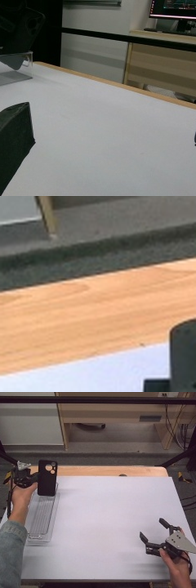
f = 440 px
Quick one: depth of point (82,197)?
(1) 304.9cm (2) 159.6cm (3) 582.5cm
2
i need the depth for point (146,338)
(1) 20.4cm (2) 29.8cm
2
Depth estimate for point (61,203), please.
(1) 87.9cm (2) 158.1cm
2
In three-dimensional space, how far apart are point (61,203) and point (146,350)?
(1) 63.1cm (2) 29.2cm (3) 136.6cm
3
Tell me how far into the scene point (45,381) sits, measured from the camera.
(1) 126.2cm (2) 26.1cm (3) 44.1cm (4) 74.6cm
2
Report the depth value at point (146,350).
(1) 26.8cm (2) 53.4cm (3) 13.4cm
1
